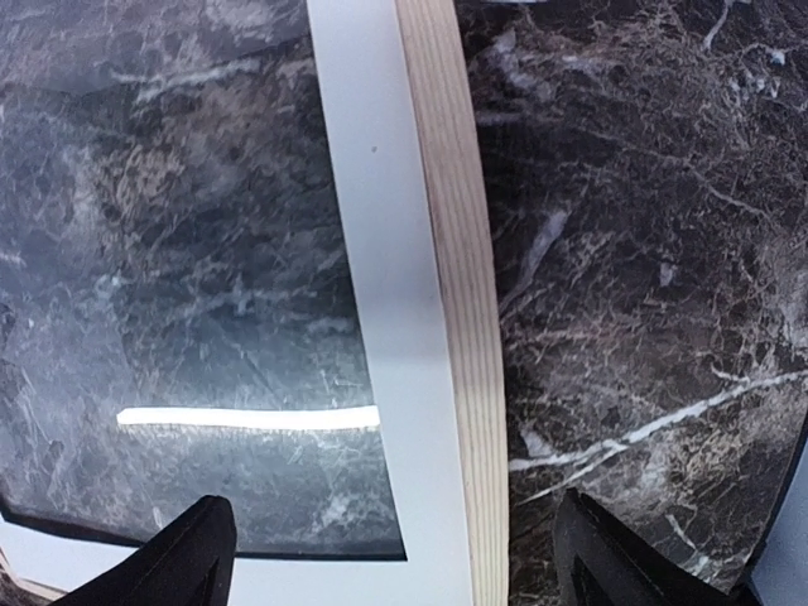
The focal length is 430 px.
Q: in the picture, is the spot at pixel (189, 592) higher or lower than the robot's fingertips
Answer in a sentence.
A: The spot at pixel (189, 592) is lower in the picture.
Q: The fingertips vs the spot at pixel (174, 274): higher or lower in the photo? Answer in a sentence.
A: In the photo, the fingertips appear lower than the spot at pixel (174, 274).
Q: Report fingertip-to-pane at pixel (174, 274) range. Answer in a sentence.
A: The pane at pixel (174, 274) sits 10.7 cm from the gripper's fingertips.
